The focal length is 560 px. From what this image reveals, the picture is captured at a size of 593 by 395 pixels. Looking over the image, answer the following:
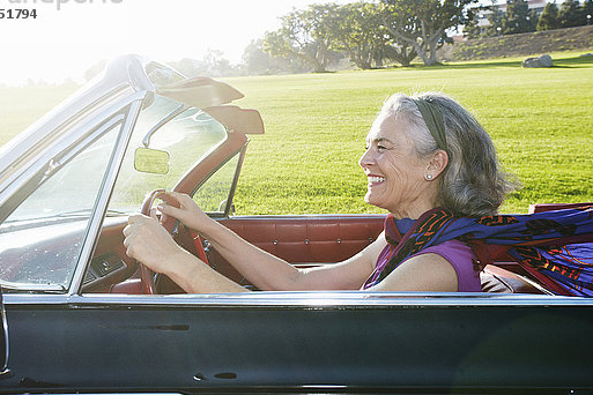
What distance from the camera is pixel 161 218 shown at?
81.7 inches

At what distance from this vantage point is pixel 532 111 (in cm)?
1774

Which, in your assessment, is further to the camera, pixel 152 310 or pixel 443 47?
pixel 443 47

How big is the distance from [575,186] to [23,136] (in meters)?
9.02

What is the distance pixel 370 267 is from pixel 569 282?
2.88ft

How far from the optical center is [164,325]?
1.41 metres

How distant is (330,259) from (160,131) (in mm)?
1295

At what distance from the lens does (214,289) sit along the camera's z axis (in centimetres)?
167

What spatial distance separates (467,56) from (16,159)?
53.8m

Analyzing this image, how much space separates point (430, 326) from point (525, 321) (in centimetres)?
23

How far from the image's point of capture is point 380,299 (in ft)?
4.62

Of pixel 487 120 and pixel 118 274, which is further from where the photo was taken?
pixel 487 120

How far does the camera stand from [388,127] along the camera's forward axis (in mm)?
2044

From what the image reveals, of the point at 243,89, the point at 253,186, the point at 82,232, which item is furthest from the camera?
the point at 243,89

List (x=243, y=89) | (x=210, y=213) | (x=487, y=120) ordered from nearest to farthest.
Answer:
(x=210, y=213), (x=487, y=120), (x=243, y=89)

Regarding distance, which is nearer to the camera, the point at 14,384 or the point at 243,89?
the point at 14,384

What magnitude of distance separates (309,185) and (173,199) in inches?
279

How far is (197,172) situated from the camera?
2694mm

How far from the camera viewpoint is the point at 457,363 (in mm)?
1363

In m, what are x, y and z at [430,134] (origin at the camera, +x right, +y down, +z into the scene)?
(0.48, -0.23, 1.99)

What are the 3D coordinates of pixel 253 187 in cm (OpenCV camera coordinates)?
(-70, -16, 916)

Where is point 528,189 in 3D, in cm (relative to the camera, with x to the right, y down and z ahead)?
(360, -12, 861)

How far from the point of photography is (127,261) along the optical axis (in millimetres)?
2299
